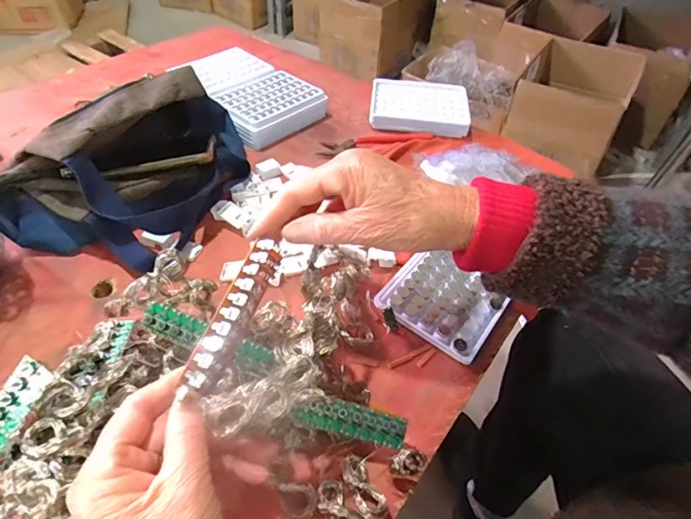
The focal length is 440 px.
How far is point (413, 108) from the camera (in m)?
0.596
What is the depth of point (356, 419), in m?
0.290
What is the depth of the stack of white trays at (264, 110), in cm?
57.5
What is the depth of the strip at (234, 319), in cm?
26.4
